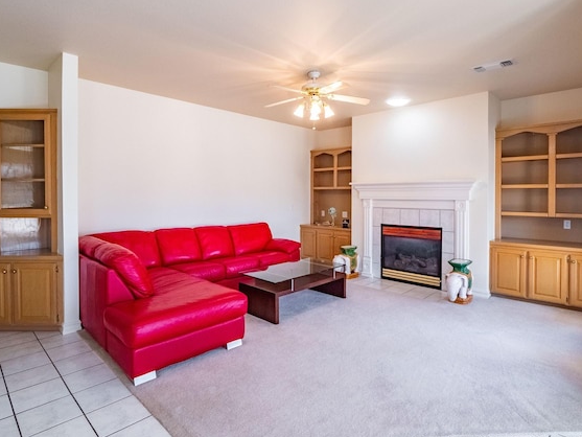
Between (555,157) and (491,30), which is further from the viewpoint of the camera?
(555,157)

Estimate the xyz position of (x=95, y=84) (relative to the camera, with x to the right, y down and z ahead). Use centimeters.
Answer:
(-238, -164, 402)

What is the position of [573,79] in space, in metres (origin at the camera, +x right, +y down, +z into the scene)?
(3.36, -1.65, 3.88)

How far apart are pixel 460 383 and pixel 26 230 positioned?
176 inches

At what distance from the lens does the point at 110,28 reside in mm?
2731

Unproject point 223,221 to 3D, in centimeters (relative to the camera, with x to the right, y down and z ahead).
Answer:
(-112, 4, 551)

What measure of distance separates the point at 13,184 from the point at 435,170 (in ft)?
17.4

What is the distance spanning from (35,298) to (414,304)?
165 inches

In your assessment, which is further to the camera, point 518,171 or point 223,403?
point 518,171

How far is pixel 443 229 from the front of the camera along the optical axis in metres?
4.85

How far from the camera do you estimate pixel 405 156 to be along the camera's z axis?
525 cm

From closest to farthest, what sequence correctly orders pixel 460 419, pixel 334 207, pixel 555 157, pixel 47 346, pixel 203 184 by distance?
1. pixel 460 419
2. pixel 47 346
3. pixel 555 157
4. pixel 203 184
5. pixel 334 207

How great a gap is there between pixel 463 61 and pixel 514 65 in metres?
0.59

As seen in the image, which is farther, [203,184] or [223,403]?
[203,184]

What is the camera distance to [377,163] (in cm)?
558

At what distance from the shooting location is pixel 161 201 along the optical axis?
15.6ft

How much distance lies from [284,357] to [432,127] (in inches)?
154

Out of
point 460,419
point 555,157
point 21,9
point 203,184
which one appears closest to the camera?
point 460,419

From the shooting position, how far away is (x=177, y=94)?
454cm

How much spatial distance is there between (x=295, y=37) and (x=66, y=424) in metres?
3.23

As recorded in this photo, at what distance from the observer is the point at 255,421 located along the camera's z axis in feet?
6.81

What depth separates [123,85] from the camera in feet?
13.6

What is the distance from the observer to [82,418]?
2.11 meters
